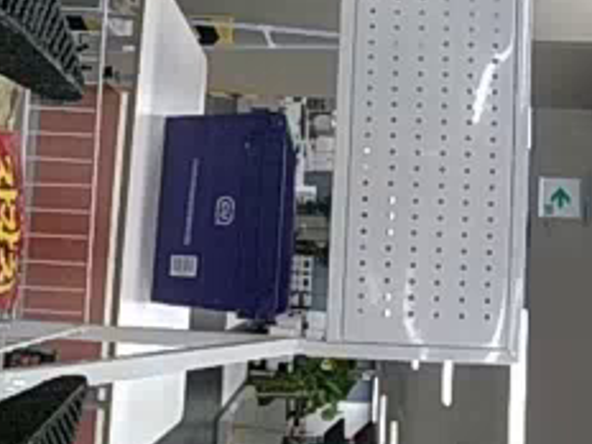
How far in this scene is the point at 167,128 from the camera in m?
1.486

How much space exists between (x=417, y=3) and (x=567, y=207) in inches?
113.79

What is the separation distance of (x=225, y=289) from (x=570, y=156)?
2.531m

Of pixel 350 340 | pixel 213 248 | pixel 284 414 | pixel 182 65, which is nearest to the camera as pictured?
pixel 350 340

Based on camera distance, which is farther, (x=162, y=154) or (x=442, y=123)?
(x=162, y=154)

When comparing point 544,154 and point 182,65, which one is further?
point 544,154

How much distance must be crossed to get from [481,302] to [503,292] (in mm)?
24

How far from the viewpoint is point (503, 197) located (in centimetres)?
54.7

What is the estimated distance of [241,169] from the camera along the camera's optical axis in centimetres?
143.6

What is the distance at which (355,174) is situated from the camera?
556 mm

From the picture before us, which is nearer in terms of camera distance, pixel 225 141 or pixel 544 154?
pixel 225 141

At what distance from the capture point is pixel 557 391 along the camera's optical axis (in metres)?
3.307

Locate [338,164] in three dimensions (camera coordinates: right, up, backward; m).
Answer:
(0.042, 0.057, -0.556)

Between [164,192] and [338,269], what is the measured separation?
996 millimetres

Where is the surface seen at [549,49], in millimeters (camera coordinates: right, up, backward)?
(1066, 723, -2316)

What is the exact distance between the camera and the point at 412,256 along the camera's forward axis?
54.9cm

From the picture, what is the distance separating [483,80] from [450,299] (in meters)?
0.223

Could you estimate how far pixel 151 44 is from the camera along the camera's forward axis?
4.531 feet

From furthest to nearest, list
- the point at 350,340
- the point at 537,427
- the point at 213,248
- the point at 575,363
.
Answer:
the point at 537,427
the point at 575,363
the point at 213,248
the point at 350,340

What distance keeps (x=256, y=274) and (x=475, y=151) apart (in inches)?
35.54

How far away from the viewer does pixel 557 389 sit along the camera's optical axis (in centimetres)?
330.9

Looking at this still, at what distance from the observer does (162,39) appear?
4.756ft

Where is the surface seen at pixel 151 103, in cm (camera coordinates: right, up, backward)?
(-36.0, 29.6, -139.6)
